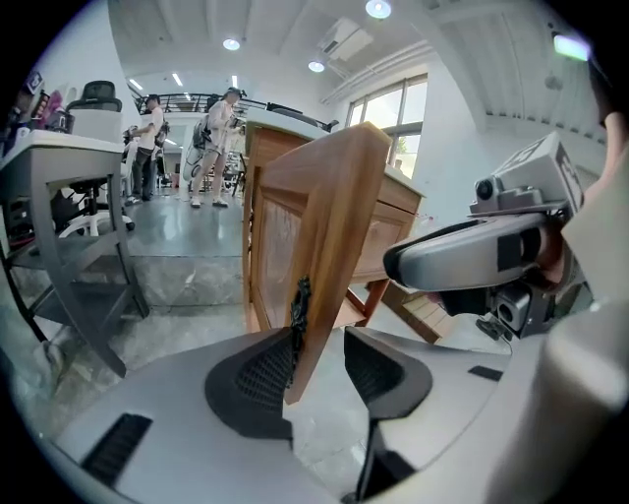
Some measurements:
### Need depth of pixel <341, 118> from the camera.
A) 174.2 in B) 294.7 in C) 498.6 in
A) 174.2 in

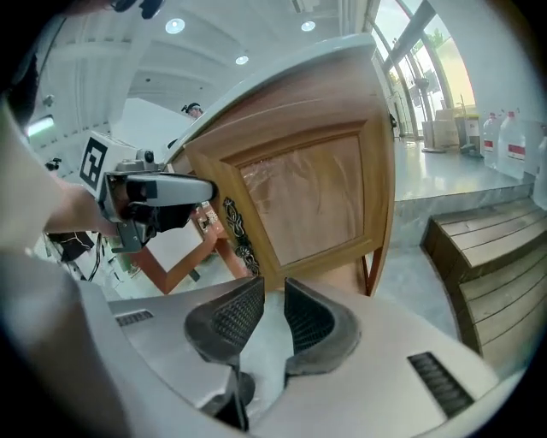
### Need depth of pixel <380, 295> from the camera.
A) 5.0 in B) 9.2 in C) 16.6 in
C) 16.6 in

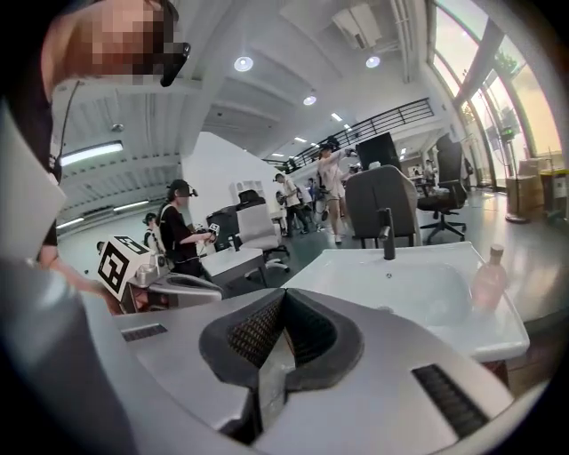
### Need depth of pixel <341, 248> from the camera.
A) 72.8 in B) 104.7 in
A) 72.8 in

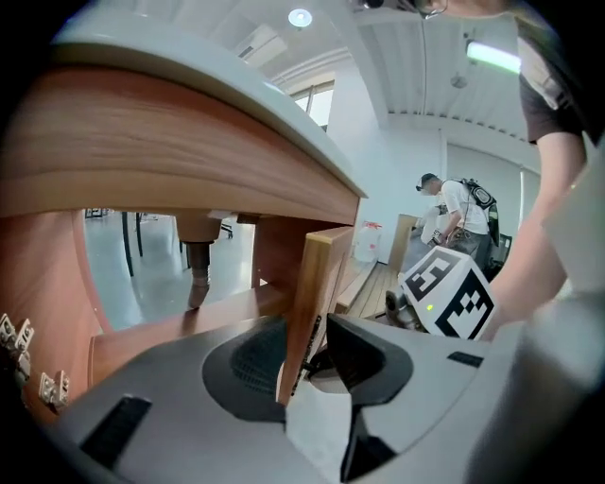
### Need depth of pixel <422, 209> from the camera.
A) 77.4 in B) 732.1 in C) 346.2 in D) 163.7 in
A) 77.4 in

